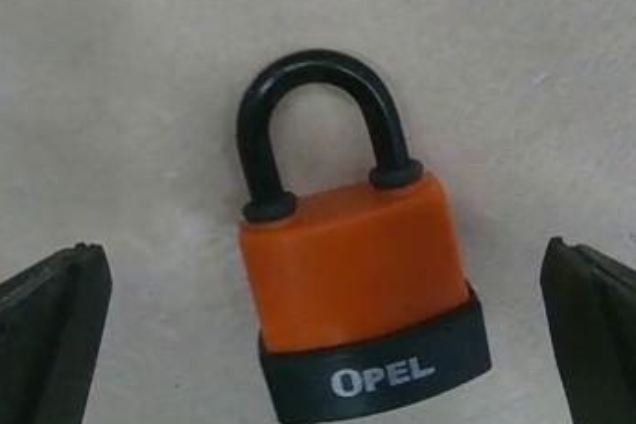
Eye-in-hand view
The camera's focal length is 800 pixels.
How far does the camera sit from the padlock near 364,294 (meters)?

~0.154 m

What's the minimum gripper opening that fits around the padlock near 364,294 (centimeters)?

~4.1 cm

